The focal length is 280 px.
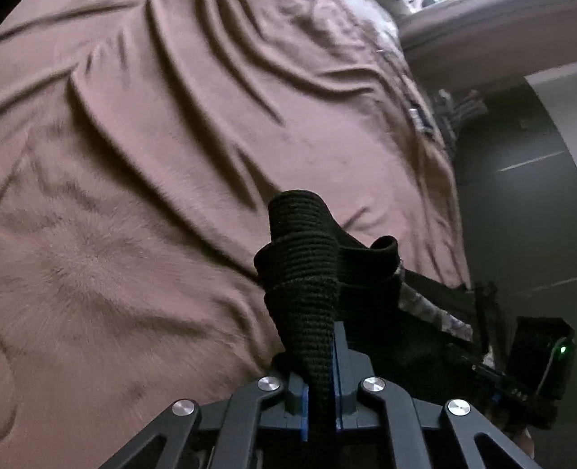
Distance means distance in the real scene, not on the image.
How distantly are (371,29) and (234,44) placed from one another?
61.9cm

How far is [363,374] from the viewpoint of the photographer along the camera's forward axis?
0.260 feet

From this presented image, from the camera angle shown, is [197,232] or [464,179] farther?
[464,179]

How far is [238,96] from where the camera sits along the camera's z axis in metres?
0.219

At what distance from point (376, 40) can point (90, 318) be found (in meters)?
0.806

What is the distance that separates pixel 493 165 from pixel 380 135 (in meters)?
1.351

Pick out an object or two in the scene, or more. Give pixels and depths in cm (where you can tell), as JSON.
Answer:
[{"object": "black knit garment", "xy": [307, 278]}, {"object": "pink bedspread", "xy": [136, 147], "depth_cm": 14.1}]

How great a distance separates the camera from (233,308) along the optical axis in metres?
0.161

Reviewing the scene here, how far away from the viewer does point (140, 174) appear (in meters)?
0.139

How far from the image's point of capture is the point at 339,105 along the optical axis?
34.8 cm

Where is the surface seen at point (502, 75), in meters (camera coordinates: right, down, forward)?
(1.254, -1.018, 1.101)

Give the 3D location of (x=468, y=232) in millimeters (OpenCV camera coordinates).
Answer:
(992, -27, 1309)

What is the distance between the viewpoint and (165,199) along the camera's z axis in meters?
0.147

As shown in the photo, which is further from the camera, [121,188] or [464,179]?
[464,179]

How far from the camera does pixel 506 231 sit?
1.148 metres

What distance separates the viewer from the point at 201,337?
0.140m

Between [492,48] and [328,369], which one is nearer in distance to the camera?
[328,369]

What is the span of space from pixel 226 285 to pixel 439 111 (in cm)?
149.0
